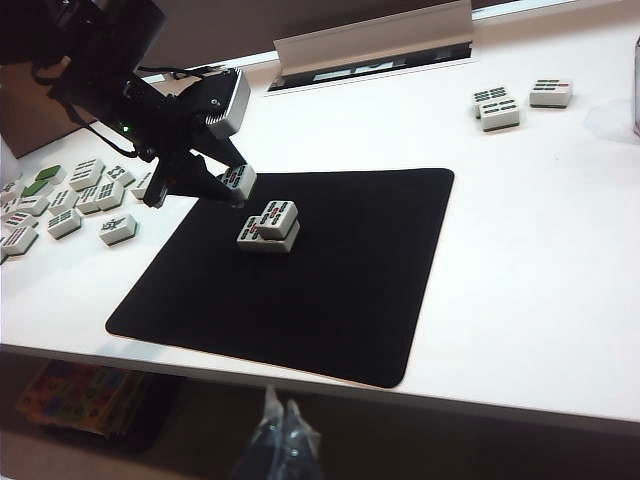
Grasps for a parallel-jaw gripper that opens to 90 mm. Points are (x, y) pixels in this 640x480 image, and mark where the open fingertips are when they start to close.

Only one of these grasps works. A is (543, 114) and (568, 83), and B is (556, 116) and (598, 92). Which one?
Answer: A

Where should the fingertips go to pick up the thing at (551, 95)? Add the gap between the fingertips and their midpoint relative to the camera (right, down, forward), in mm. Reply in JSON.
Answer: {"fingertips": [[522, 103], [578, 103]], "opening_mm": 64, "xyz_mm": [282, -170, 575]}

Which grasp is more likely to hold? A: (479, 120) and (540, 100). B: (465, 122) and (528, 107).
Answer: B

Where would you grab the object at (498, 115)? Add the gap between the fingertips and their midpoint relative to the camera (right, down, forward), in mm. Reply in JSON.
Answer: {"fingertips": [[468, 120], [522, 105]], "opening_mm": 68, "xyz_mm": [221, -164, 595]}

